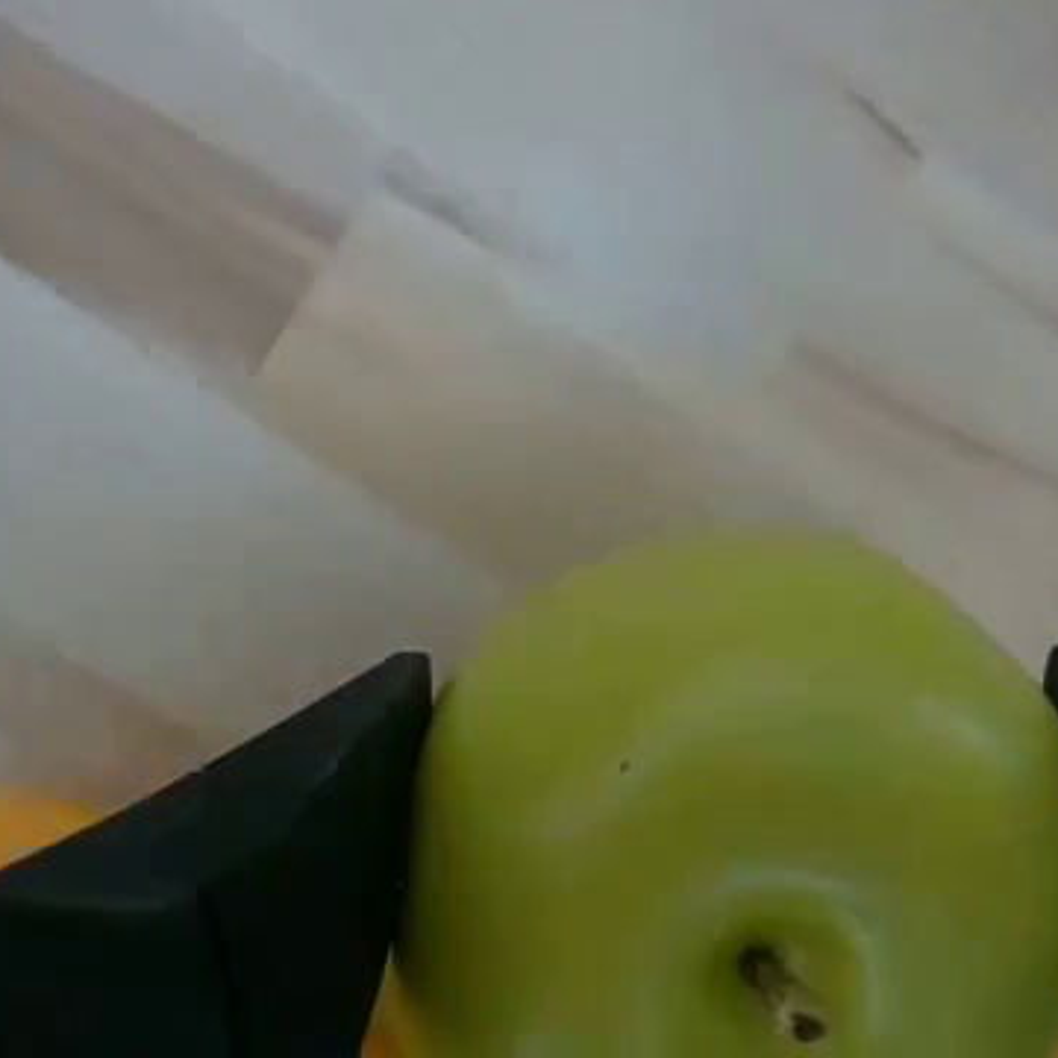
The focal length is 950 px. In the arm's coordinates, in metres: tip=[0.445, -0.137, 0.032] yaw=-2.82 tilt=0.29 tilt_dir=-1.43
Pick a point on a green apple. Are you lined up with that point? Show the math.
Green apple: at (753, 794)
Spot straight below the gripper: (714, 695)
Gap right in the image ≈ -0.001 m
Gap up in the image ≈ -0.001 m
Image right, in the arm's axes = (cos(yaw), sin(yaw)) = (cos(-2.82), sin(-2.82)) = (-0.949, -0.316)
Image up, in the arm's axes = (-sin(yaw), cos(yaw)) = (0.316, -0.949)
Move = gap right × image right + gap up × image up = -0.001 × (-0.949, -0.316) + (-0.001) × (0.316, -0.949) = (0.001, 0.001) m
Goal = tip + move = (0.445, -0.137) + (0.001, 0.001) = (0.446, -0.136) m
Distance to move = √(0.001² + 0.001²) = 0.001 m
Lined up (within 0.02 m)? 0.001 < 0.02, so yes
